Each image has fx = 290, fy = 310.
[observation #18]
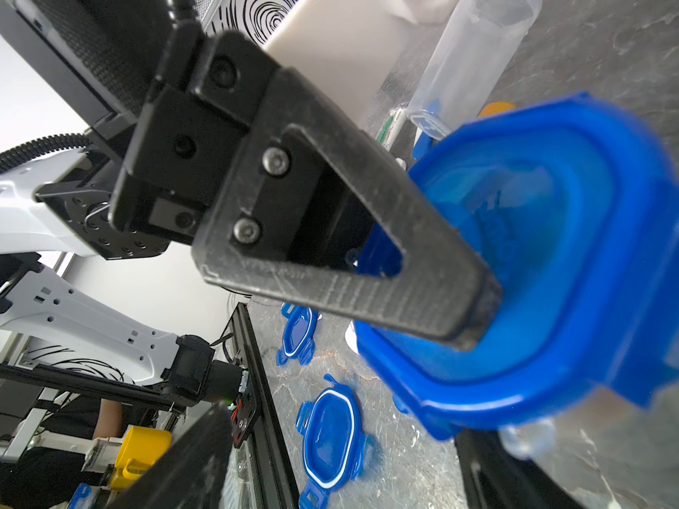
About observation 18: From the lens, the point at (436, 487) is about 0.194m away.
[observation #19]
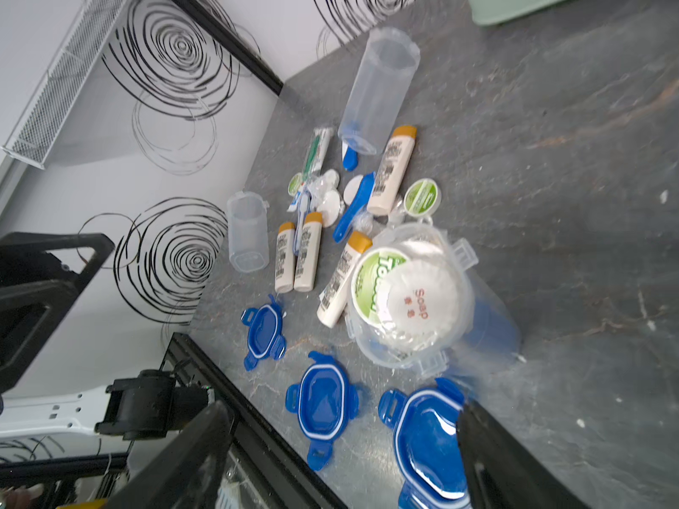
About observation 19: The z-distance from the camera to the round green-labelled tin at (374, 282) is 0.177m.
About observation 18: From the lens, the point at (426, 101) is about 0.304m away.
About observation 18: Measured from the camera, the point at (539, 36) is 0.298m away.
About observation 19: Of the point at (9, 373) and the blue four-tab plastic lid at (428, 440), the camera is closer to the point at (9, 373).
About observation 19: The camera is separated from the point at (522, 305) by 0.242m.
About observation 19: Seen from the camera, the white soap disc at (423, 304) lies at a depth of 0.147m.
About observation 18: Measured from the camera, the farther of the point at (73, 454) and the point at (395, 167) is the point at (73, 454).
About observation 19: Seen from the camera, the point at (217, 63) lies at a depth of 0.777m.
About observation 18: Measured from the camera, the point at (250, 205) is 0.084m away.
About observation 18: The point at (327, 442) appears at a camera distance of 0.292m.
